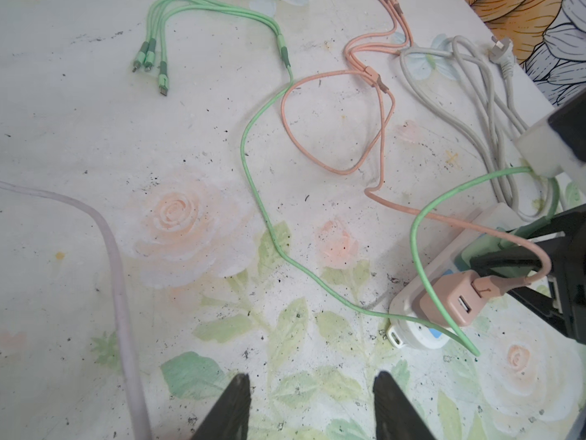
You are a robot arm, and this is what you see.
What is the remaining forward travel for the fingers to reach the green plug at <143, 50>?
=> 27.5 centimetres
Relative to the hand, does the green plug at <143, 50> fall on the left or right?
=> left
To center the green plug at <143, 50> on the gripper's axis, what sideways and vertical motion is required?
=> 17.1 centimetres left, then 11.6 centimetres up
